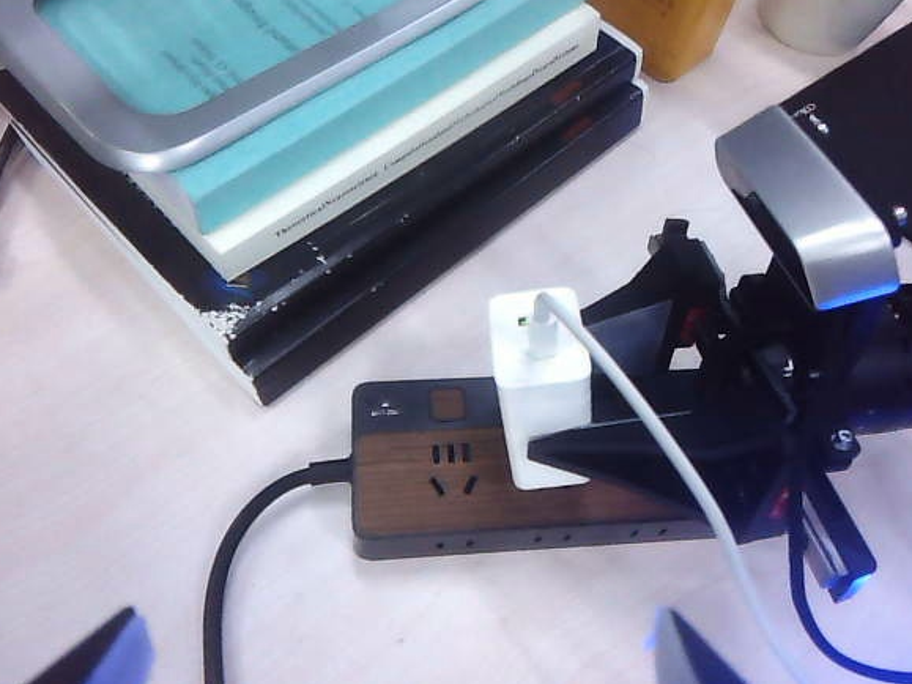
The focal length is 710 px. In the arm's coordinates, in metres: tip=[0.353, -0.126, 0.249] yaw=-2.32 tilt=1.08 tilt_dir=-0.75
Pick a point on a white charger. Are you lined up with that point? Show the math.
White charger: pixel (539, 388)
Going straight down, the gripper lands: below the image
Offset right in the image ≈ 0.033 m
Offset up in the image ≈ 0.094 m
Image right, in the arm's axes = (cos(yaw), sin(yaw)) = (cos(-2.32), sin(-2.32)) = (-0.681, -0.732)
Image up, in the arm's axes = (-sin(yaw), cos(yaw)) = (0.732, -0.681)
Move = offset right × image right + offset up × image up = 0.033 × (-0.681, -0.732) + 0.094 × (0.732, -0.681) = (0.046, -0.088) m
Goal = tip + move = (0.353, -0.126) + (0.046, -0.088) = (0.399, -0.214) m
Length of the move = √(0.046² + (-0.088)²) = 0.099 m
Lined up (within 0.02 m)? 0.099 ≥ 0.02, so no
